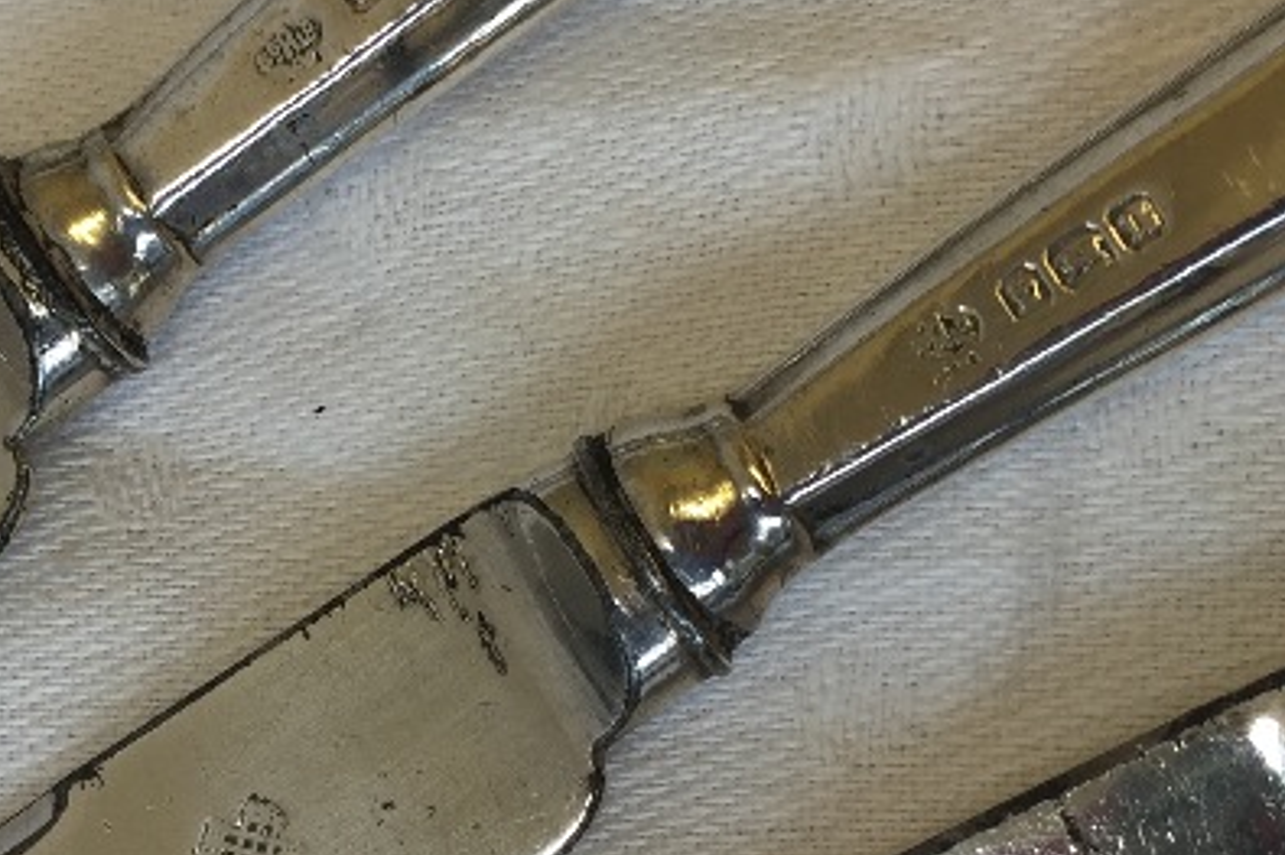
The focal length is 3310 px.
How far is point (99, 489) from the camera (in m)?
0.178
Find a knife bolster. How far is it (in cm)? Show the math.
Location: (82, 258)
Opposite edges: (53, 147), (118, 375)
Span in pixels = √((118 - 53)² + (375 - 147)²) = 237 px
True span ≈ 1.2 cm
Depth = focal length · true span / span in pixels = 3310 · 1.2 / 237 = 16.8 cm
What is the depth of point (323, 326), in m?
0.177
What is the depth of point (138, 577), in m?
0.177
